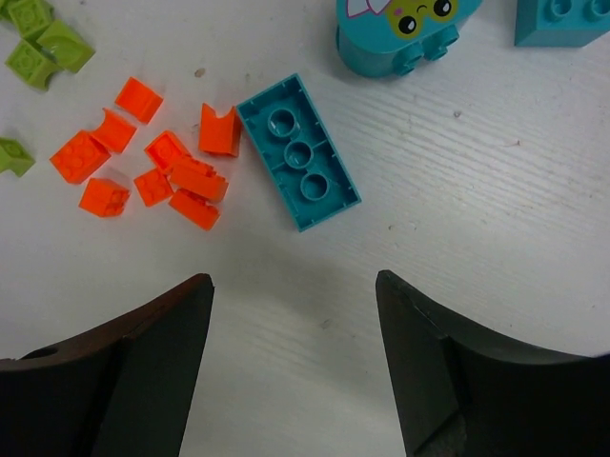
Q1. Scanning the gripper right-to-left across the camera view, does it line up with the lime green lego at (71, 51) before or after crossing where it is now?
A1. after

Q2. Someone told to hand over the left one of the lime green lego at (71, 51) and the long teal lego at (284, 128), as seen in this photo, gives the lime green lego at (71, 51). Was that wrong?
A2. no

